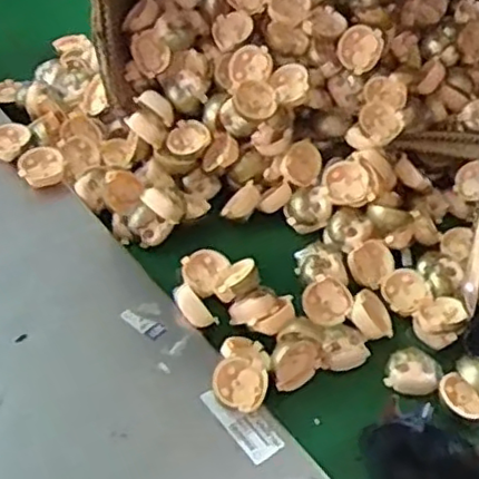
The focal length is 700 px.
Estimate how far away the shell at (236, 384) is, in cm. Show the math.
Edges: (211, 384), (268, 384)
Real span ~ 5.0 cm
Span in the image = 268 - 211 = 57 px
Distance from the camera = focal length * real span / span in the image = 700 * 5.0 / 57 = 61.4 cm
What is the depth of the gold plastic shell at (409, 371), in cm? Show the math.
Edges: (385, 372), (443, 372)
Real span ~ 5.5 cm
Span in the image = 443 - 385 = 58 px
Distance from the camera = focal length * real span / span in the image = 700 * 5.5 / 58 = 66.4 cm
